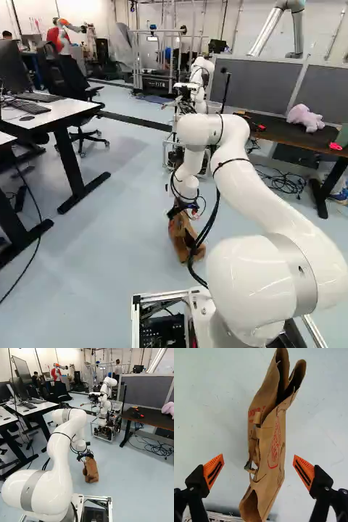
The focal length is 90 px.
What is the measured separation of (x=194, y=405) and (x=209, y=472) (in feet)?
1.432

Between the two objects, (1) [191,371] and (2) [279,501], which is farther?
(2) [279,501]

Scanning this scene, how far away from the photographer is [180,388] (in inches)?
15.82

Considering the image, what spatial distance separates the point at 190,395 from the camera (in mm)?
409

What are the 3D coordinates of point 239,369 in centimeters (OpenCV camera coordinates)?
(-9.9, -30.1, 40.7)

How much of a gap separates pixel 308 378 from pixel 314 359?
3.50 inches

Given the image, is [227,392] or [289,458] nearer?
[227,392]

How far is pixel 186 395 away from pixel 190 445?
0.838 ft

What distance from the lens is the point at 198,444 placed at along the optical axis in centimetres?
44.7

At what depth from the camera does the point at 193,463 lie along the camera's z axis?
1.508 ft

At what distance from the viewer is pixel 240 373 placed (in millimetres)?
410

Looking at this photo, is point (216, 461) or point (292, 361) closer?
point (216, 461)

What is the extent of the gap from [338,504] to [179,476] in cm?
68.8

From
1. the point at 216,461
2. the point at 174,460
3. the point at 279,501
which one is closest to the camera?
the point at 216,461

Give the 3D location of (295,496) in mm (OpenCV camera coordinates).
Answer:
(218, 386, 535)

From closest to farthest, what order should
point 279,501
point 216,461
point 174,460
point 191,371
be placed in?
point 216,461 < point 191,371 < point 174,460 < point 279,501

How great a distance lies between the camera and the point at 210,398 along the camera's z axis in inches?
16.42

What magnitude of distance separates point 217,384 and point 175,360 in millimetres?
219

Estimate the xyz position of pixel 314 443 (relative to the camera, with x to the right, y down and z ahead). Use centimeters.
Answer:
(29.8, 4.6, 48.7)

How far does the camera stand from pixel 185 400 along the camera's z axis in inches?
16.19

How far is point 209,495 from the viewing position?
497 mm

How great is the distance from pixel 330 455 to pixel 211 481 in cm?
61.3

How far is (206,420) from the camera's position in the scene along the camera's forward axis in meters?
0.431
